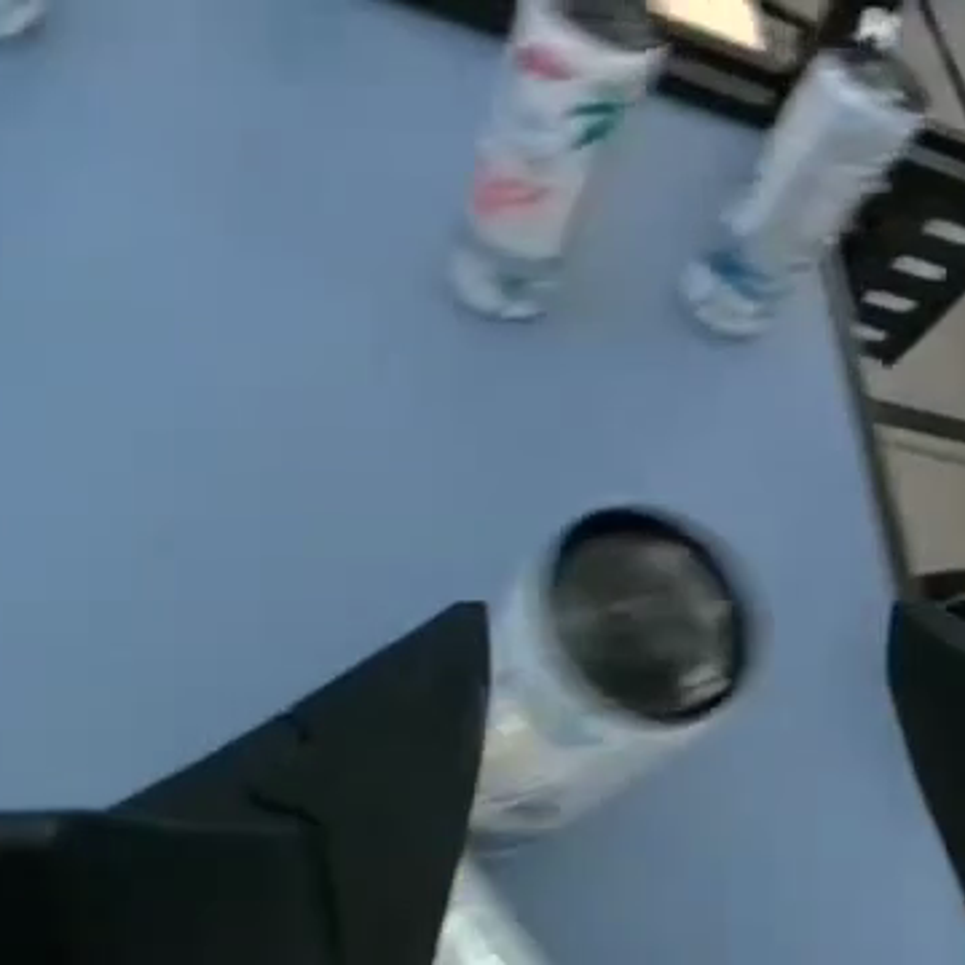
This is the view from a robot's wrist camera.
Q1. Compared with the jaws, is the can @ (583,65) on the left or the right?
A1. Left.

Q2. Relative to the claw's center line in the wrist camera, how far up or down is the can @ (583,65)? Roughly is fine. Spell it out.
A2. Four inches up.

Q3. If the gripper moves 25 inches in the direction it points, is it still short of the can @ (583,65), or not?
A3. No.

